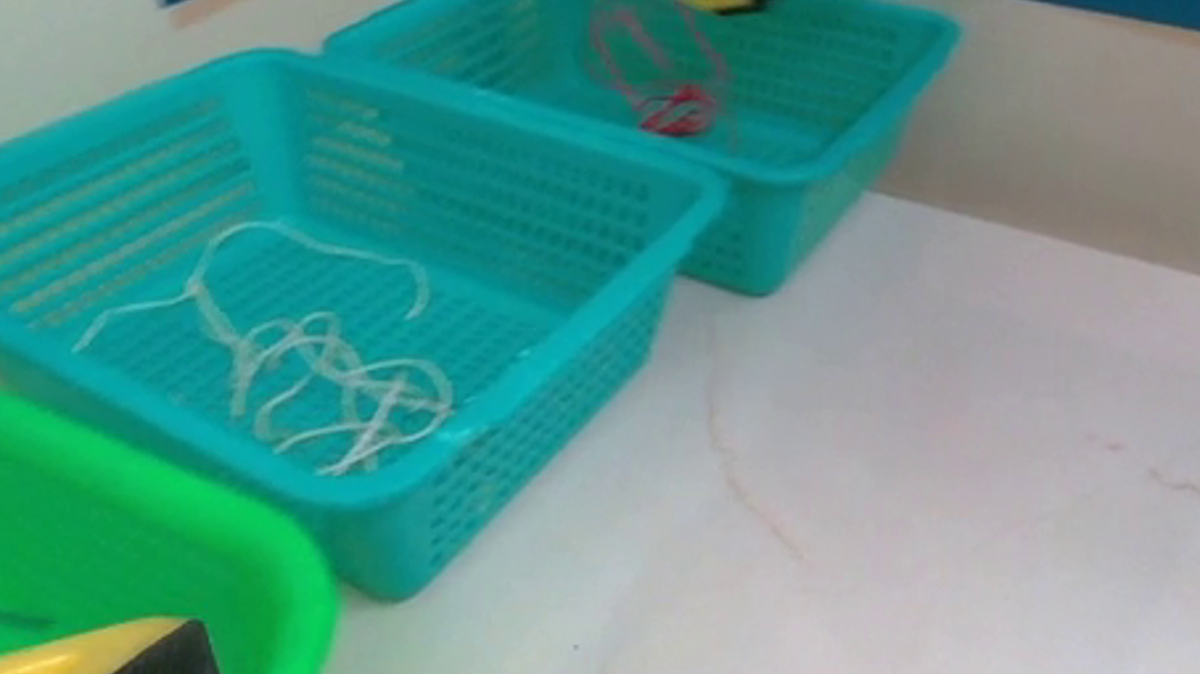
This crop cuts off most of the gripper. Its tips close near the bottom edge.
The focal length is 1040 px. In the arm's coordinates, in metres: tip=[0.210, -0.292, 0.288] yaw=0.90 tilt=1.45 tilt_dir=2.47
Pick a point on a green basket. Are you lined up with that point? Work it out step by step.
Green basket: at (9, 508)
Going straight down, the gripper lands: below the picture
Error right in the picture ≈ -0.270 m
Error up in the picture ≈ 0.218 m
Picture right, in the arm's axes = (cos(yaw), sin(yaw)) = (cos(0.90), sin(0.90)) = (0.622, 0.783)
Picture up, in the arm's axes = (-sin(yaw), cos(yaw)) = (-0.783, 0.622)
Move = error right · picture right + error up · picture up = -0.270 · (0.622, 0.783) + 0.218 · (-0.783, 0.622) = (-0.339, -0.076) m
New position = tip + move = (0.210, -0.292) + (-0.339, -0.076) = (-0.129, -0.368) m
Length of the move = √((-0.339)² + (-0.076)²) = 0.347 m
Lined up (within 0.02 m)? 0.347 ≥ 0.02, so no
